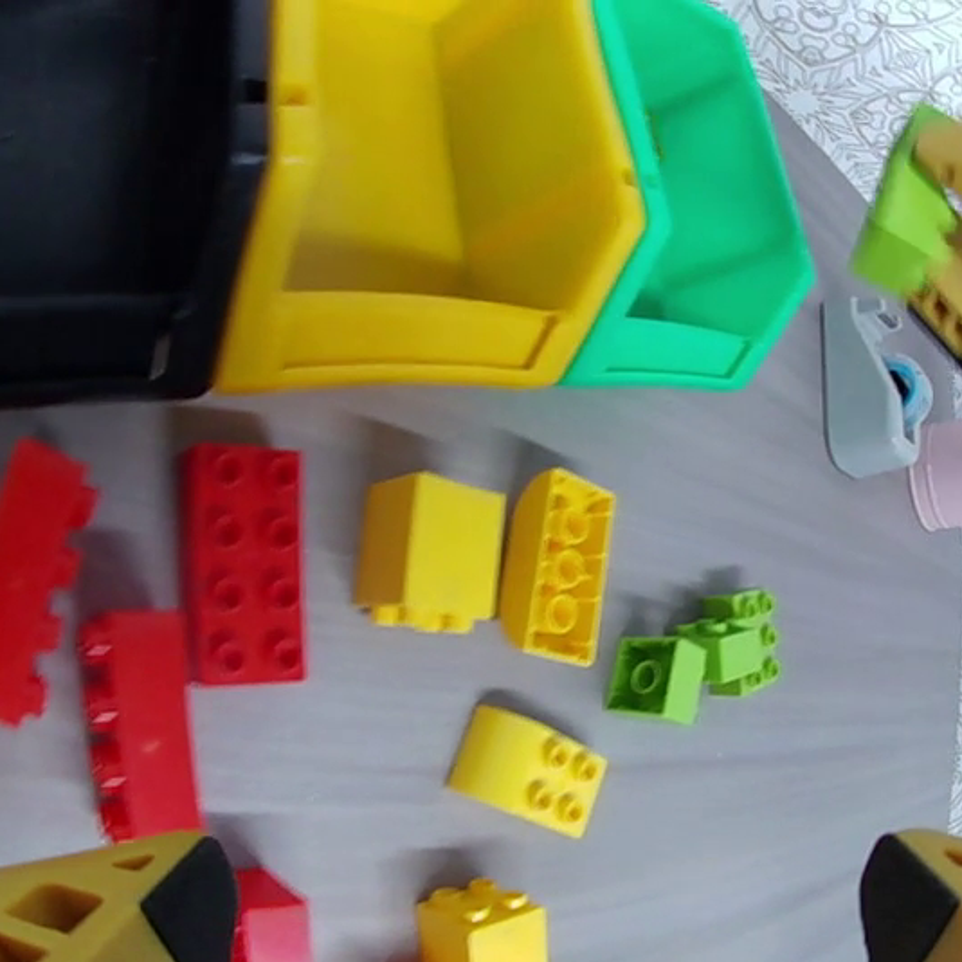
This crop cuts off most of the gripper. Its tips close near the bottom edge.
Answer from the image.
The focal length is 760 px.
pointing at the yellow bin @ column 447, row 226: required horizontal and vertical move
Answer in cm. Round it.
3 centimeters left / 6 centimeters up.
is the gripper right of the small yellow brick @ column 483, row 934
Return a boolean.
True
Robot self-check: advance 9.6 centimeters in gripper direction; still short of the yellow bin @ column 447, row 226? Return a boolean.
True
Find the gripper-frame vertical offset from the pointing axis to the small yellow brick @ column 483, row 934. Answer in cm. Round it.
13 centimeters down.
How much reach is still needed along the approach axis to get level with the small yellow brick @ column 483, row 934? Answer in cm. Round it.
7 centimeters.
